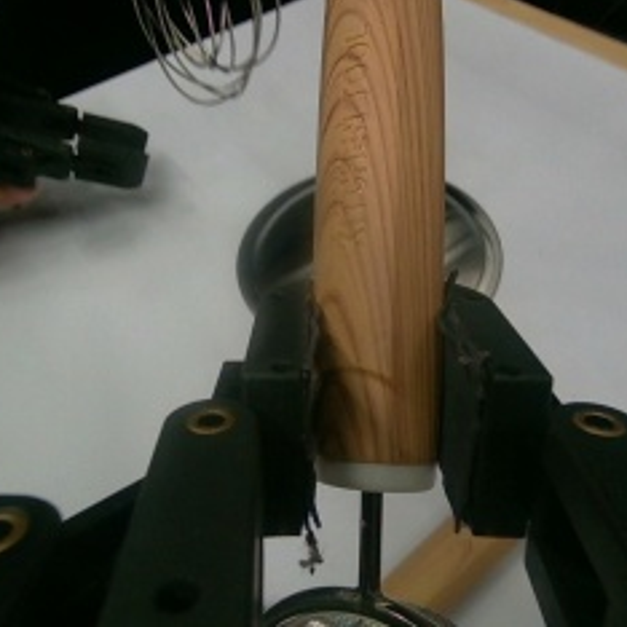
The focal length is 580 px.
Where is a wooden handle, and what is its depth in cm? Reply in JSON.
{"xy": [379, 221], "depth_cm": 9.9}
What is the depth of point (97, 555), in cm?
6.7
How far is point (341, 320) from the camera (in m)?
0.097
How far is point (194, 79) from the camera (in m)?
0.467
